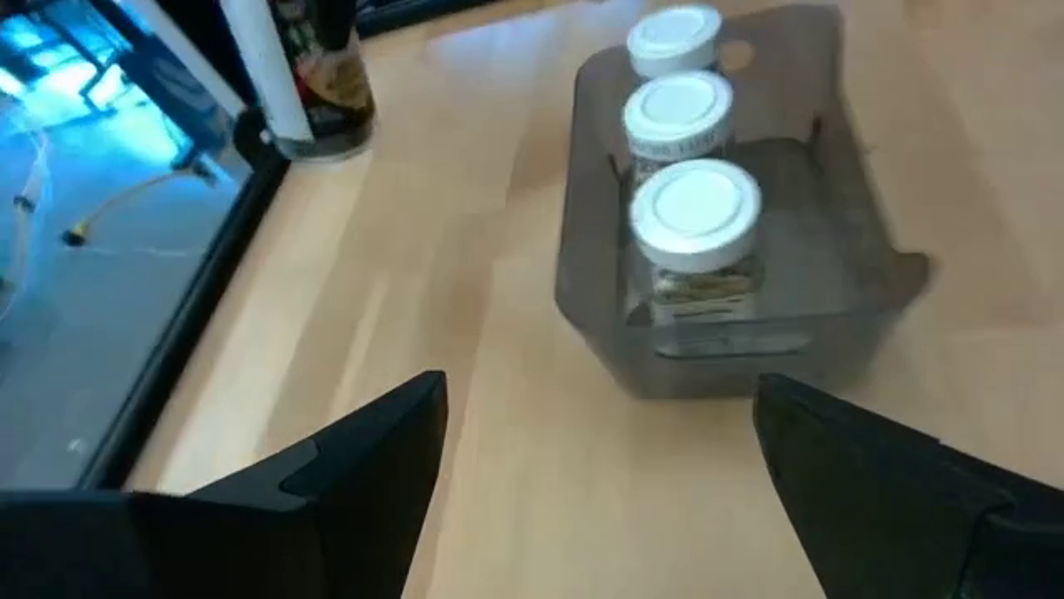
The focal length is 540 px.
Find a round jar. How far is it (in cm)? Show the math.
Location: (677, 108)
Endpoints: (627, 135), (730, 118)
Size in the image = sqrt((730 - 627)^2 + (135 - 118)^2) = 104 px
Physical size ≈ 4.1 cm
Depth = focal length * physical size / size in the image = 540 * 4.1 / 104 = 21.3 cm
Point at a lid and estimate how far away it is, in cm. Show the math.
Location: (695, 205)
Endpoints: (630, 216), (757, 216)
Size in the image = 757 - 630 = 127 px
Physical size ≈ 4.4 cm
Depth = focal length * physical size / size in the image = 540 * 4.4 / 127 = 18.7 cm
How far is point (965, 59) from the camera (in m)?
0.334
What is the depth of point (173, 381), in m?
0.397
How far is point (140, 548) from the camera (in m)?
0.037
